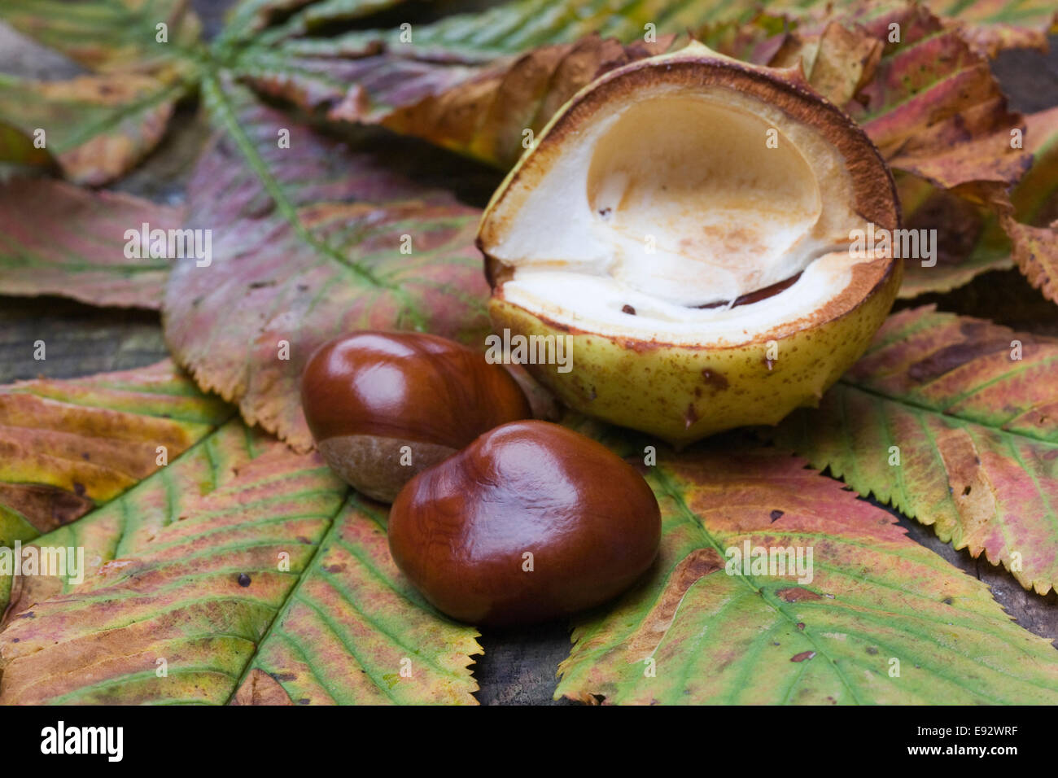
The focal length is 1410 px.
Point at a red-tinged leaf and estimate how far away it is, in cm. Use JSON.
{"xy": [310, 260], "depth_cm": 22.0}
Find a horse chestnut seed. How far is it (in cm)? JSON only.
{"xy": [524, 526], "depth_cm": 15.7}
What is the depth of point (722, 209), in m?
0.200
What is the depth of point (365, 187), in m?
0.239
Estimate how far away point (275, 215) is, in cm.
23.5
